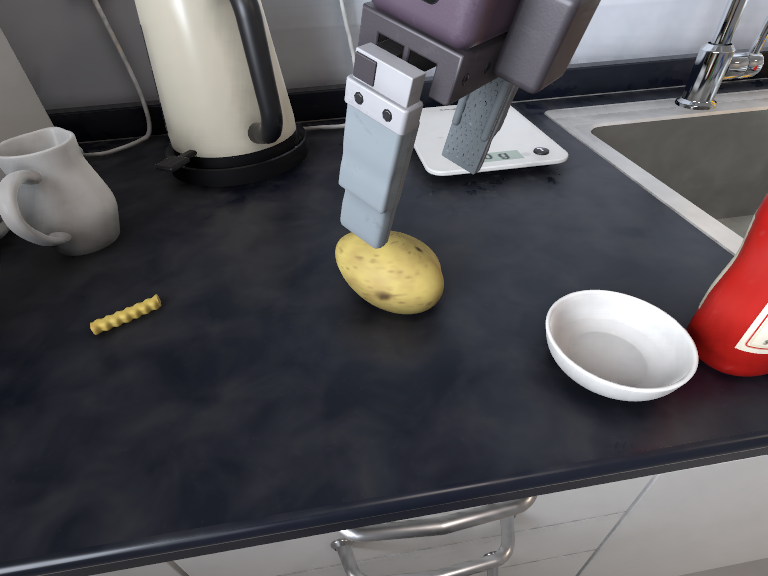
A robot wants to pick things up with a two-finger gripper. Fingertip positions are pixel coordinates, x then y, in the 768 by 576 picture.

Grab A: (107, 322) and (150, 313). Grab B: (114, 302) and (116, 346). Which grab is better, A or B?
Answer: B

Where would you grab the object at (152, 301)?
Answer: [[64, 343], [187, 297]]

